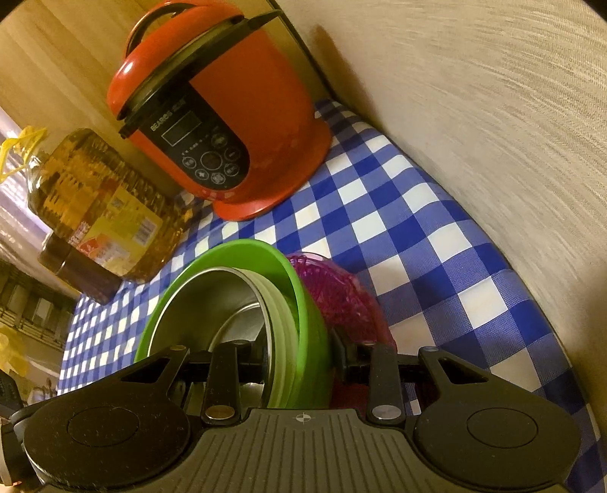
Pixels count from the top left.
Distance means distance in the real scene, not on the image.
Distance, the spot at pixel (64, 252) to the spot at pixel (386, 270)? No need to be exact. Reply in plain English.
Looks like 575 millimeters.

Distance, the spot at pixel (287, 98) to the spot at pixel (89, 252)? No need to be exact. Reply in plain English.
Looks like 367 millimeters.

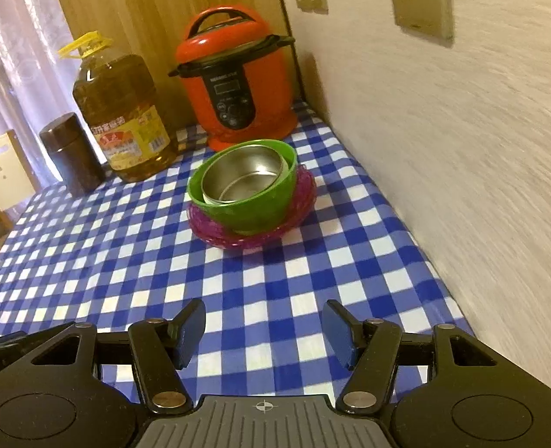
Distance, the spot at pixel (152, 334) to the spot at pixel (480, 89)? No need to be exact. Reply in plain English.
Looks like 247 millimeters.

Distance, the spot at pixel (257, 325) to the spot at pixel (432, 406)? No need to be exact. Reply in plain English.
Looks like 308 millimeters.

